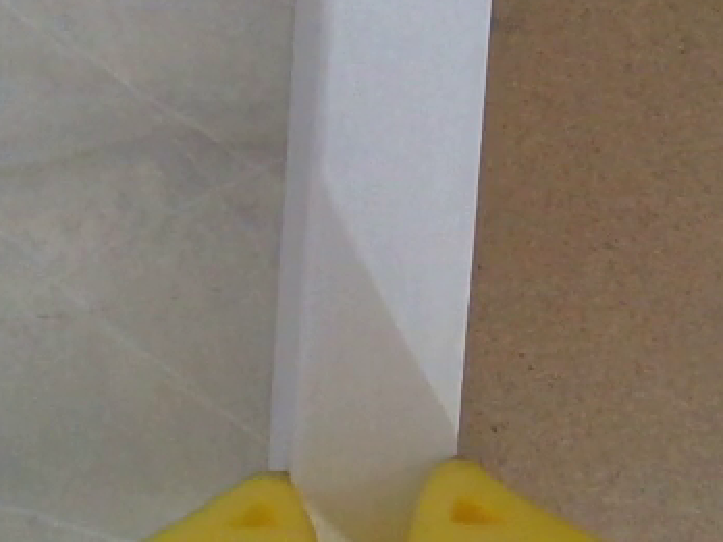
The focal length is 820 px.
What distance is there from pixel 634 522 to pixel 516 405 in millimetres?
28

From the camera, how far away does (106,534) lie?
0.364 ft

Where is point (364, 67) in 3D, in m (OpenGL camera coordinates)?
(0.000, 0.022, -0.089)

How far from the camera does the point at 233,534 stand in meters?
0.08

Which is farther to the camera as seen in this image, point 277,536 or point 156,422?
point 156,422

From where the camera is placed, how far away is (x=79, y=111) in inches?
4.00

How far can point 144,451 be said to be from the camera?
0.11 meters

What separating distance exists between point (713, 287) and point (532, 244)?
1.20 inches

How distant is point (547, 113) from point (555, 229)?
0.66 inches

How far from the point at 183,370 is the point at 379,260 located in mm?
34

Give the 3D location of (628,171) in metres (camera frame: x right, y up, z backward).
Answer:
(0.039, 0.015, -0.118)

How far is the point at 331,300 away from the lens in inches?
3.55

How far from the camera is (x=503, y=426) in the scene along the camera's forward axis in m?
0.12

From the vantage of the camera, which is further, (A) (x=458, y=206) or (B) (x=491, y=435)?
(B) (x=491, y=435)

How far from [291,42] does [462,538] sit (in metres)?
0.06

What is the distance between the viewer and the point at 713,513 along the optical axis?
13.0 centimetres

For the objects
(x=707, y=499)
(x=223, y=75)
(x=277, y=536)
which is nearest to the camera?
(x=277, y=536)

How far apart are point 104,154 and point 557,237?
6.3 cm

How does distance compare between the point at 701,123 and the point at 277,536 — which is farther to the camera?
the point at 701,123

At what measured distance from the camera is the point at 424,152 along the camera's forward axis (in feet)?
0.30

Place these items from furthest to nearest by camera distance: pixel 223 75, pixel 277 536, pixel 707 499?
1. pixel 707 499
2. pixel 223 75
3. pixel 277 536

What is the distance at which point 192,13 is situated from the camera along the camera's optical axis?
10.3 centimetres

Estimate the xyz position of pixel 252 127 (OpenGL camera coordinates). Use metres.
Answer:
(-0.014, 0.019, -0.106)
